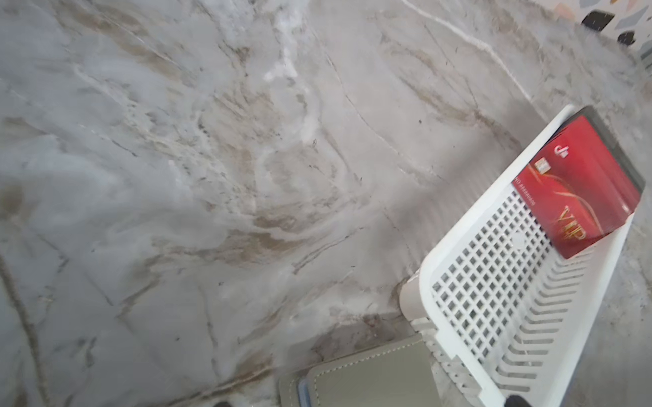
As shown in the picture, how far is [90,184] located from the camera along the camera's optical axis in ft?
0.552

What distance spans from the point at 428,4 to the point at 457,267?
25.0 cm

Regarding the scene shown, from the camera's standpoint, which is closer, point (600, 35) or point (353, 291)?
point (353, 291)

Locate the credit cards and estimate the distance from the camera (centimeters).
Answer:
(575, 189), 25.3 centimeters

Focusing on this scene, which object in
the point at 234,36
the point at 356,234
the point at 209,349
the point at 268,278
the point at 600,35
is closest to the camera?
the point at 209,349

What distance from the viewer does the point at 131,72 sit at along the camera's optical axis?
0.197 meters

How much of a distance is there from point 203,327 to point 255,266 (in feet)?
0.115

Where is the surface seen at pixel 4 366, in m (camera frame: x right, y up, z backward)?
(-0.115, -0.056, -0.135)

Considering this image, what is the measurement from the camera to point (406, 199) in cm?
22.9

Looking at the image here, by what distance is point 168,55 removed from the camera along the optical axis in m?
0.208

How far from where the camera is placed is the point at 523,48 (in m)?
0.377

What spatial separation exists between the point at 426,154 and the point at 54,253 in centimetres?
21.9

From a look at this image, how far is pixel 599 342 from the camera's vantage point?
0.246 m

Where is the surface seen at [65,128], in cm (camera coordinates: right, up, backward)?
(-11.8, 3.2, -17.5)

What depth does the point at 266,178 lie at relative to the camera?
19.9 cm

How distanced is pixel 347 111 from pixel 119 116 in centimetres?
13.1

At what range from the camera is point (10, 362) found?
13.6cm

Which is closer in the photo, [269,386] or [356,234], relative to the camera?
[269,386]
